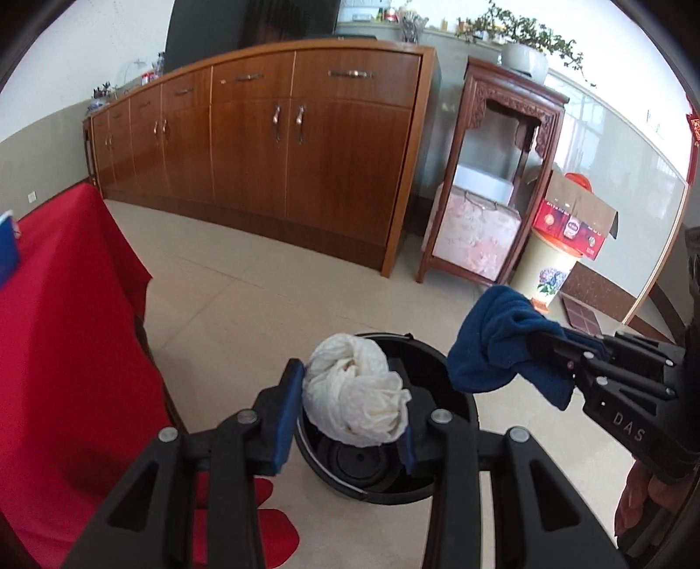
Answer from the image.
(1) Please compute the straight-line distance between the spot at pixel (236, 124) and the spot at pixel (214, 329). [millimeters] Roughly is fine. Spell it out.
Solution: Seven hundred twenty-eight millimetres.
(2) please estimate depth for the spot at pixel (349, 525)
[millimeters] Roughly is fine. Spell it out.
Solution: Three hundred fifty millimetres.
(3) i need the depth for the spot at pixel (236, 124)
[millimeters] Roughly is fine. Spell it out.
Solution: Seven hundred sixty-seven millimetres.
